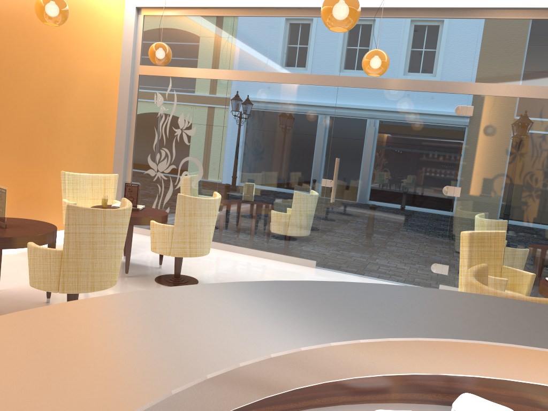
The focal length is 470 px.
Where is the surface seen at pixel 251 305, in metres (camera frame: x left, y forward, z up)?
(0.06, 1.34, -0.28)

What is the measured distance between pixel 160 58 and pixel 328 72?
87.3 inches

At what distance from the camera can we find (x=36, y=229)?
394cm

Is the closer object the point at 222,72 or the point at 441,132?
the point at 441,132

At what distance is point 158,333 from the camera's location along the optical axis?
107cm

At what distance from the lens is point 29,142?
19.8 ft

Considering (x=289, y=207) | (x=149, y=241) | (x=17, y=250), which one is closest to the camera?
(x=17, y=250)

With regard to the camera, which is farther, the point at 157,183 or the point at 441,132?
the point at 157,183

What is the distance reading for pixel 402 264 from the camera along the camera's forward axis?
622 centimetres

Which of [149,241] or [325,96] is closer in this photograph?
[325,96]

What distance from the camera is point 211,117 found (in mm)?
7032

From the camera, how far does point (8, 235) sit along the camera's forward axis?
3.65 metres

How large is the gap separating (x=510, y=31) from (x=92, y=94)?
5.63m

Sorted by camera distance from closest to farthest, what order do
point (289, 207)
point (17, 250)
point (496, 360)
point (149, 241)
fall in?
point (496, 360) < point (17, 250) < point (289, 207) < point (149, 241)

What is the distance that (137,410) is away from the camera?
2.50ft

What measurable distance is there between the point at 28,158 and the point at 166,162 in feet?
6.41

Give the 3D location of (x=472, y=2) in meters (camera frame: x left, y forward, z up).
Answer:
(-2.36, 5.64, 2.41)

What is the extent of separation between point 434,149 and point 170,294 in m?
5.26

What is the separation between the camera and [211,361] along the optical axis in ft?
3.16

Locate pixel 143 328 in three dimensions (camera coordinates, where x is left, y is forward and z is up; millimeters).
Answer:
(301, 1091, -282)

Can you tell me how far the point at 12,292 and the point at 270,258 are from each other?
342 cm

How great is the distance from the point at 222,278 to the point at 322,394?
4297mm

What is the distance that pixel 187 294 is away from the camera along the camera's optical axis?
4.49 feet
